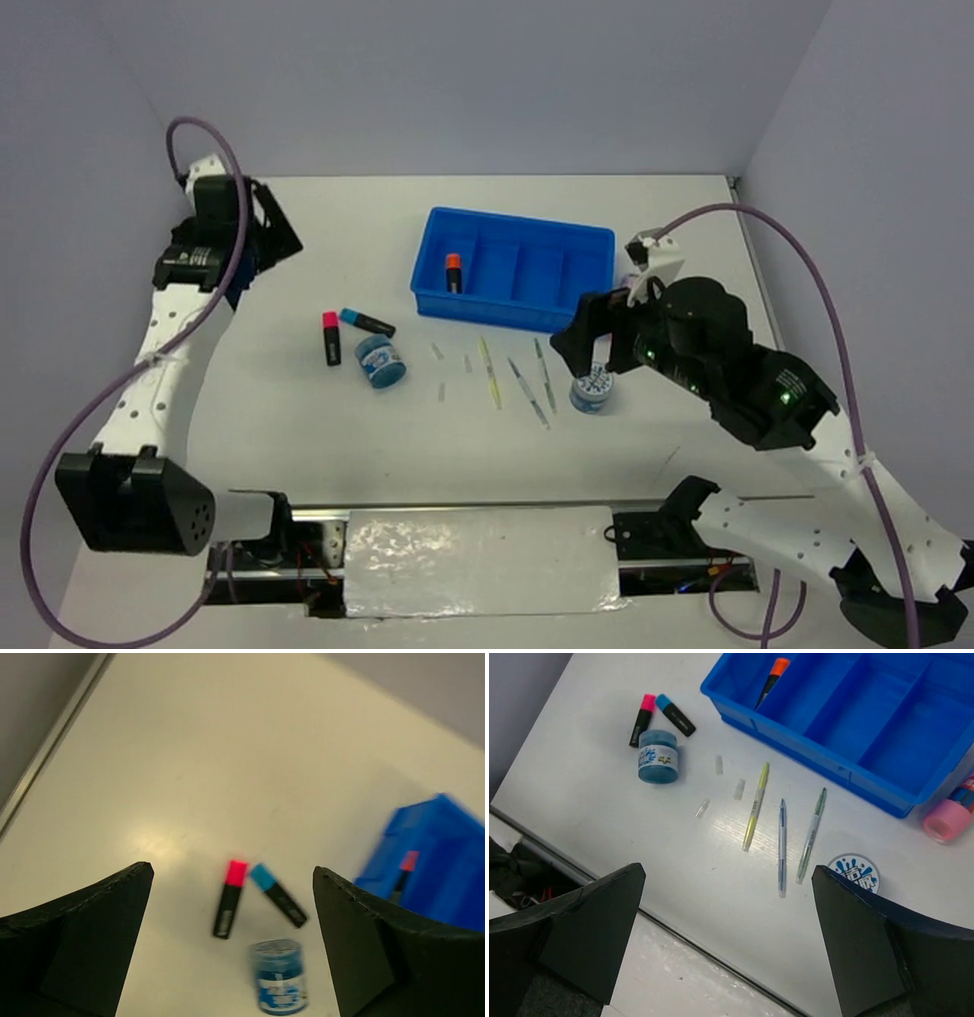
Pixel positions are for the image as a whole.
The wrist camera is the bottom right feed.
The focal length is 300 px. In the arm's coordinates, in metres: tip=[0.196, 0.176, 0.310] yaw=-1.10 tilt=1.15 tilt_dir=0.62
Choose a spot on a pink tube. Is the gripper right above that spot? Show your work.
Pink tube: pixel (946, 819)
Where the gripper would land: (800, 896)
Offset right in the picture ≈ 0.180 m
Offset up in the picture ≈ 0.085 m
Picture right, in the arm's axes = (cos(yaw), sin(yaw)) = (cos(-1.10), sin(-1.10)) = (0.454, -0.891)
Picture up, in the arm's axes = (-sin(yaw), cos(yaw)) = (0.891, 0.454)
Move = offset right * picture right + offset up * picture up = 0.180 * (0.454, -0.891) + 0.085 * (0.891, 0.454) = (0.157, -0.122) m
Target = tip + move = (0.196, 0.176) + (0.157, -0.122) = (0.353, 0.054) m
Distance to move = sqrt(0.157^2 + (-0.122)^2) = 0.199 m
Lined up (within 0.02 m)? 0.199 >= 0.02, so no
